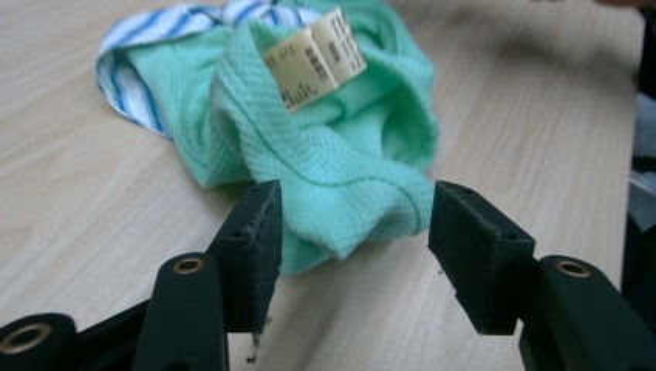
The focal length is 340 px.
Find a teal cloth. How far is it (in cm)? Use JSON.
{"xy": [231, 115], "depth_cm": 10.4}
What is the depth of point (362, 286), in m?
0.145
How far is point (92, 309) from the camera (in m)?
0.122
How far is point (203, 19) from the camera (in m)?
0.177
